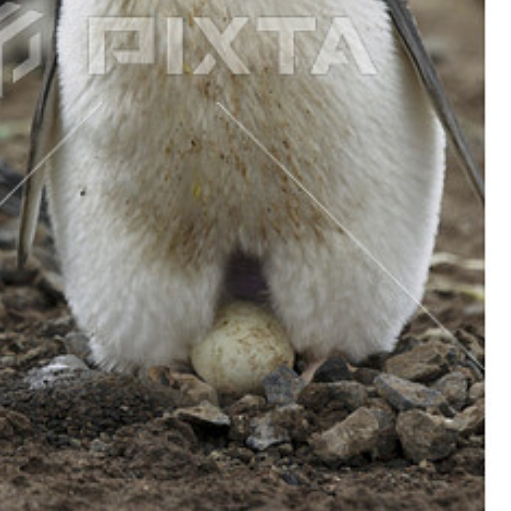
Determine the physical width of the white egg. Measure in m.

around 0.06 meters

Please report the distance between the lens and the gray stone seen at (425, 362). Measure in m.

around 1.61 meters

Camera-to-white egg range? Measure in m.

around 1.58 meters

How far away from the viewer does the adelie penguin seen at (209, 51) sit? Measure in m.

around 1.55 meters

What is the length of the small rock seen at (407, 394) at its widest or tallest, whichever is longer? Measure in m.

around 0.05 meters

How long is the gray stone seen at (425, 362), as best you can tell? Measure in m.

around 0.05 meters

